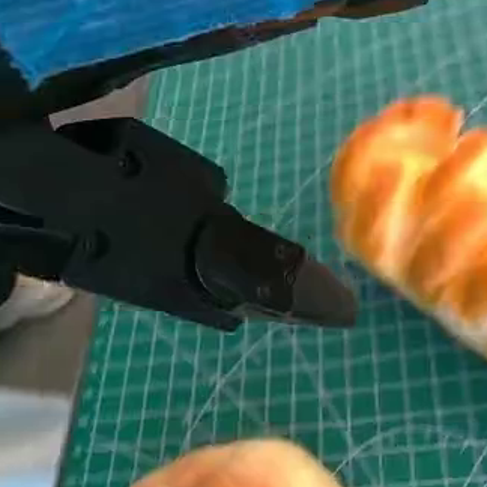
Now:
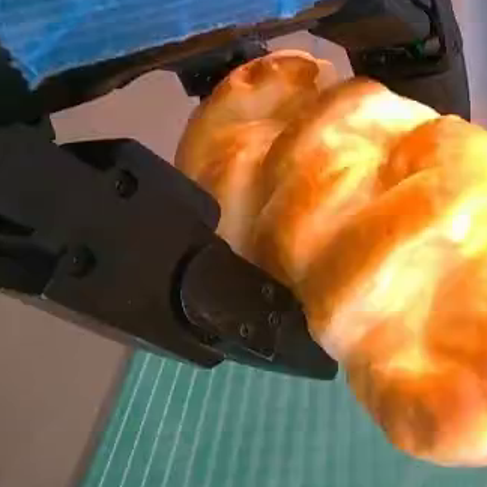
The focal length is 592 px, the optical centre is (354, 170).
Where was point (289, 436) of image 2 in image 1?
[308, 156]
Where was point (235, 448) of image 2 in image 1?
[257, 174]
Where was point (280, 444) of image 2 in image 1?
[300, 164]
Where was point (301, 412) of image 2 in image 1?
[317, 133]
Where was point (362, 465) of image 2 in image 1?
hidden
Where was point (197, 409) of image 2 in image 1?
[216, 146]
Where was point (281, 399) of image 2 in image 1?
[297, 124]
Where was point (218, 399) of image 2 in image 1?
[235, 134]
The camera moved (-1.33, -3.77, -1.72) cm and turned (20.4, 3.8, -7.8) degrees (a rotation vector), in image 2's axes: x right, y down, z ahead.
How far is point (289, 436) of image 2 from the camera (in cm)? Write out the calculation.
In image 1: (308, 156)
Lens distortion: small
Corrected for the turn = (308, 156) rotated by (-20.4, -3.8, 7.8) degrees = (252, 365)
Parallax in y = 365 - 436 = -71 px
Pixels from centre = 365 - 170 = 195 px
Depth = (focal length * move down - pixels from centre * move ahead) / parallax = (592 * (-3.77) - 195 * (-1.72)) / (-71) = (-2231.84 - (-335.4)) / (-71) = -1896.44 / (-71) = 26.7 cm
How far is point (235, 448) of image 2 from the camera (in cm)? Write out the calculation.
In image 1: (257, 174)
Lens distortion: small
Corrected for the turn = (257, 174) rotated by (-20.4, -3.8, 7.8) degrees = (193, 378)
Parallax in y = 378 - 448 = -70 px
Pixels from centre = 378 - 170 = 208 px
Depth = (focal length * move down - pixels from centre * move ahead) / parallax = (592 * (-3.77) - 208 * (-1.72)) / (-70) = (-2231.84 - (-357.76)) / (-70) = -1874.08 / (-70) = 26.8 cm
